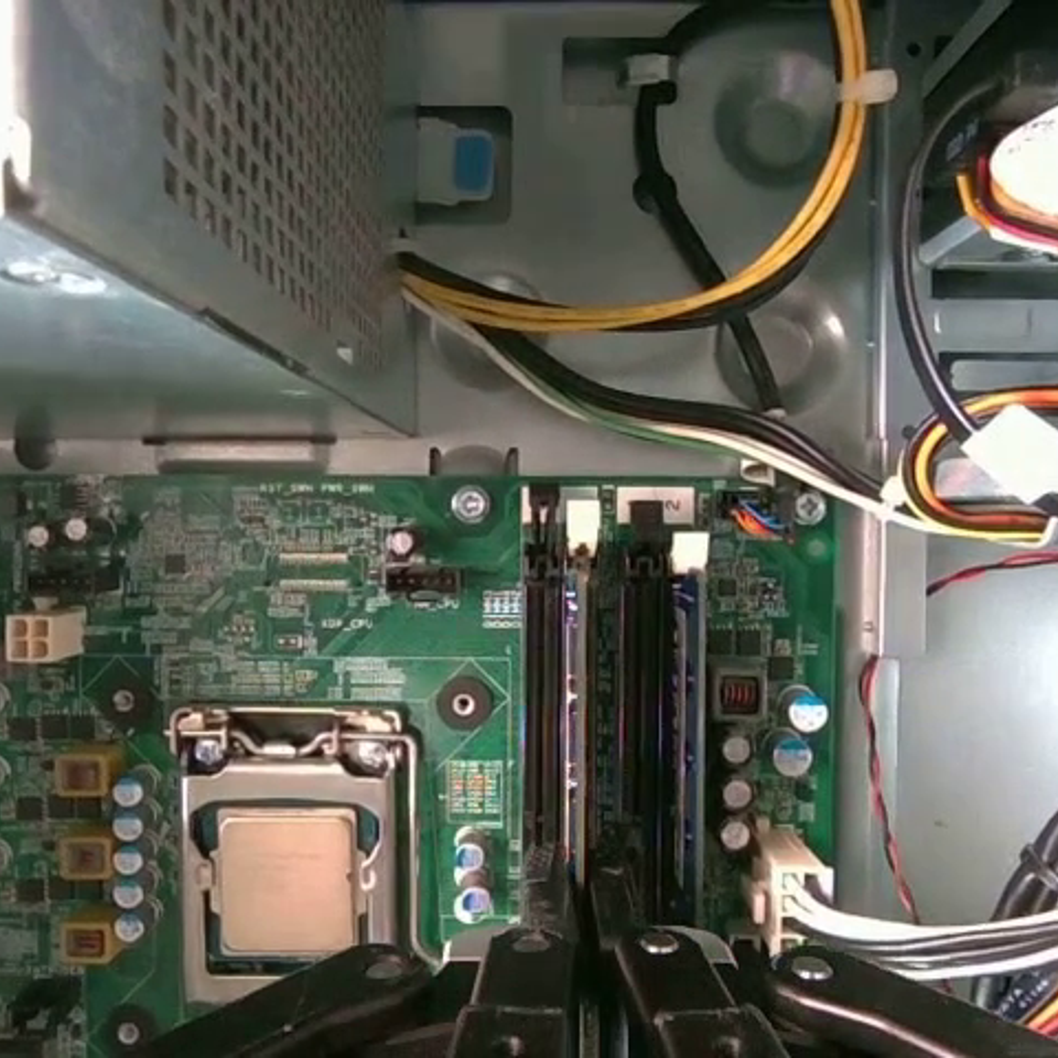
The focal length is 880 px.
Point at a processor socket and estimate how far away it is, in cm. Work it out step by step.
Position in the image: (287, 871)
Edges: (287, 810), (287, 959)
Size in the image = 959 - 810 = 149 px
Actual size ~ 3.3 cm
Depth = focal length * actual size / size in the image = 880 * 3.3 / 149 = 19.5 cm
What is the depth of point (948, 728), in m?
0.203
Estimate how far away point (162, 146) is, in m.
0.066
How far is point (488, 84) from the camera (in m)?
0.196
